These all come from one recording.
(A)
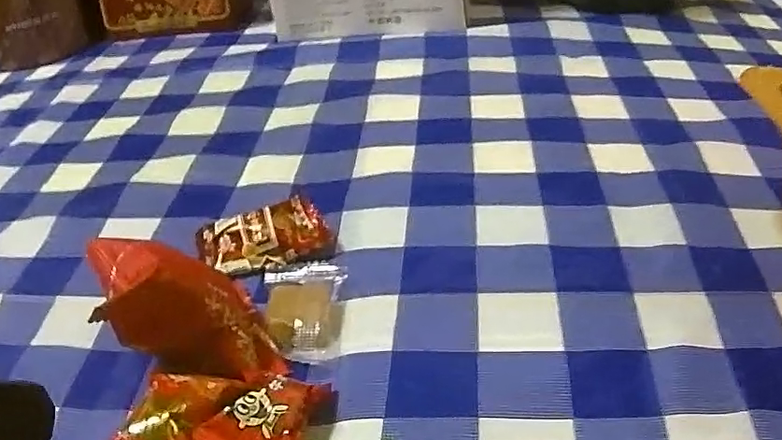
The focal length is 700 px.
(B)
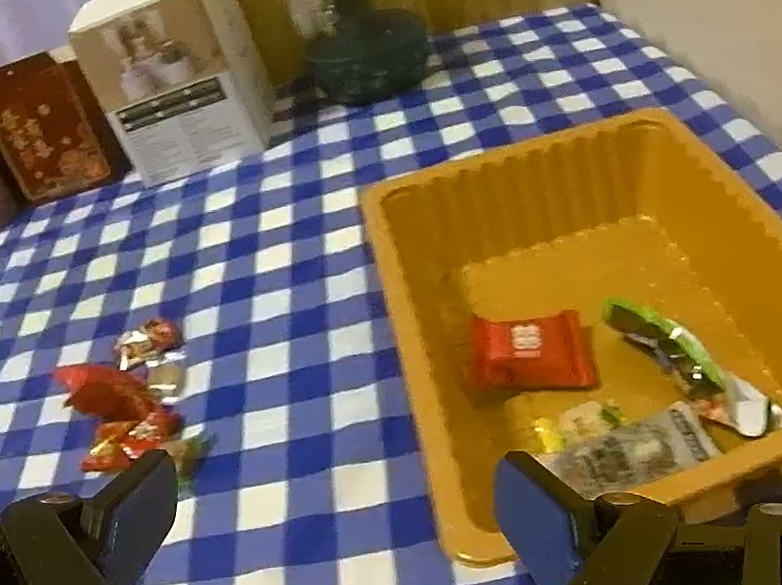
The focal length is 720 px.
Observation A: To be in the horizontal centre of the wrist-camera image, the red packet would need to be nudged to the right.
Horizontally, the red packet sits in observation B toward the right.
